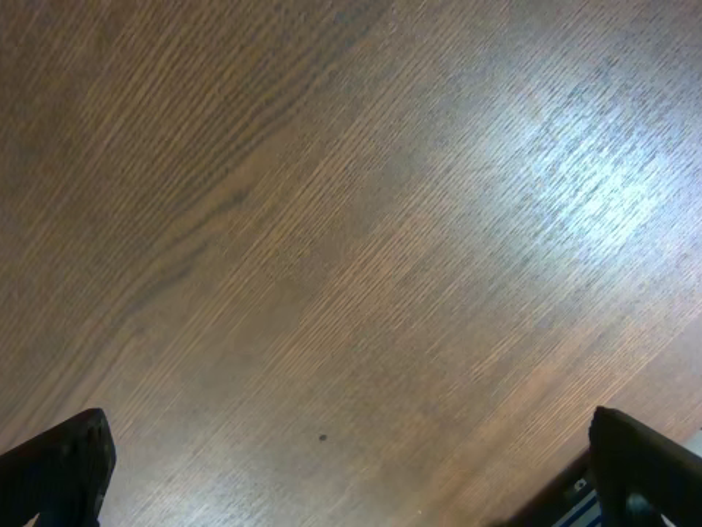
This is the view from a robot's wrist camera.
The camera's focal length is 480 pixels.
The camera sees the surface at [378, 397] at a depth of 29.9 centimetres.
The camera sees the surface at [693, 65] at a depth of 25.1 centimetres.
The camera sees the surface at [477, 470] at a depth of 33.9 centimetres.
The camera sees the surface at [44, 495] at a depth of 7.5 centimetres.
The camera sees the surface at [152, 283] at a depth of 24.7 centimetres.
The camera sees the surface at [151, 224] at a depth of 23.6 centimetres.
